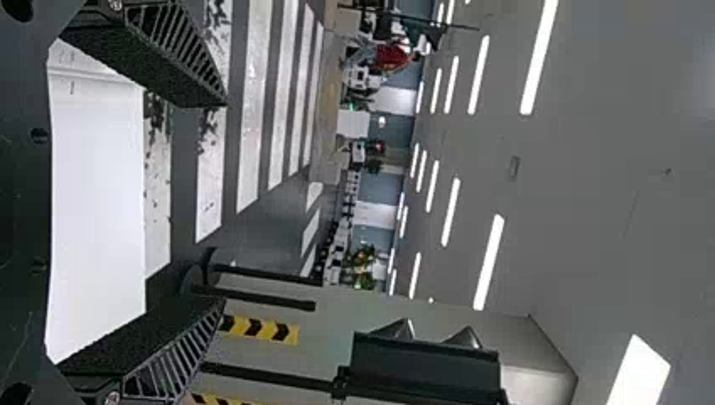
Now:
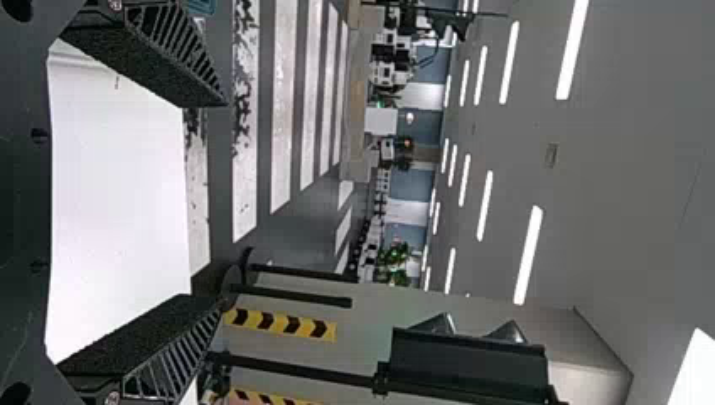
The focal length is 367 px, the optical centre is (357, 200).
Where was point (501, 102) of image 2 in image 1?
[470, 111]
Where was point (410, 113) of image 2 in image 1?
[382, 117]
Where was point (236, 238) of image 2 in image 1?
[199, 238]
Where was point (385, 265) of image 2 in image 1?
[351, 267]
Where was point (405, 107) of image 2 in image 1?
[378, 110]
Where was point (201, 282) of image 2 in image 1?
[158, 283]
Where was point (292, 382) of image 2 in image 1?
[250, 386]
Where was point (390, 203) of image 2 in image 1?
[359, 205]
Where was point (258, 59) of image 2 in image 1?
[230, 57]
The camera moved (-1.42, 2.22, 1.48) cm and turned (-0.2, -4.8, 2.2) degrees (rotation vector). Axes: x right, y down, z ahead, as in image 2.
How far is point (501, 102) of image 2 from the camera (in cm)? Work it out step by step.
In image 1: (470, 111)
Lens distortion: small
With the camera's turn undone = (470, 111) rotated by (0.2, 4.8, -2.2) degrees = (501, 102)
Shift in x = 501 − 501 = 0 px, too small to triangulate
Depth ≈ 615.2 cm
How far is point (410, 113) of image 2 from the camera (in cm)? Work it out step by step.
In image 1: (382, 117)
Lens distortion: small
With the camera's turn undone = (382, 117) rotated by (0.2, 4.8, -2.2) degrees = (410, 113)
Shift in x = 410 − 410 = 0 px, too small to triangulate
Depth ≈ 1195.3 cm
